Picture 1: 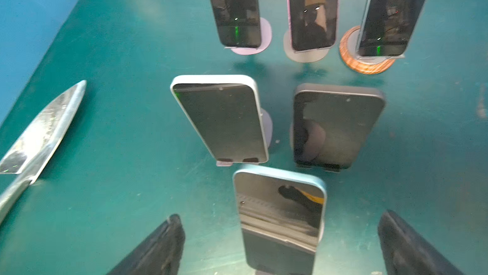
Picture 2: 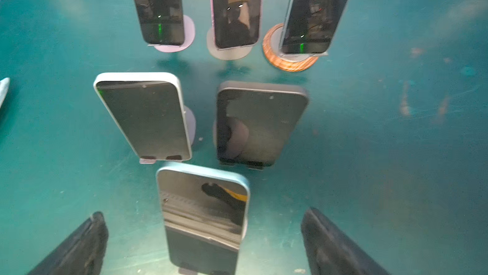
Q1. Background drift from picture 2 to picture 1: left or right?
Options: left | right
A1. right

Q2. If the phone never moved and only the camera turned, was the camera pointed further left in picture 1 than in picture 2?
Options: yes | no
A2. yes

